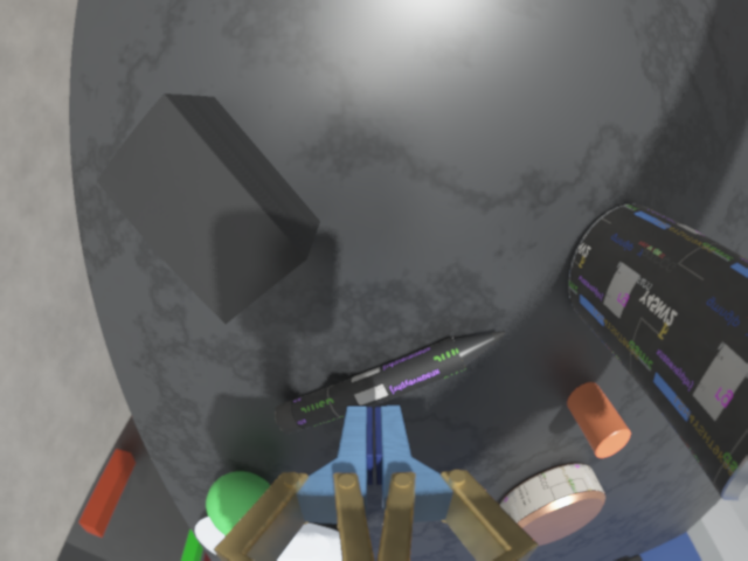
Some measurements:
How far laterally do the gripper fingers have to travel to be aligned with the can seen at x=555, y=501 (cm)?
12.6cm to the right
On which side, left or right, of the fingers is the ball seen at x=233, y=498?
Left
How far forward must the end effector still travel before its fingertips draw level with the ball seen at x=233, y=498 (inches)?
0.8in
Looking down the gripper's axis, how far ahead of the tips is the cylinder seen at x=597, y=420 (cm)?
2.6cm
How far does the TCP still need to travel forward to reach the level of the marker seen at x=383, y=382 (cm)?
3.6cm
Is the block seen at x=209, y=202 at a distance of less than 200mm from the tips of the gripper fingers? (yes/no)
Yes
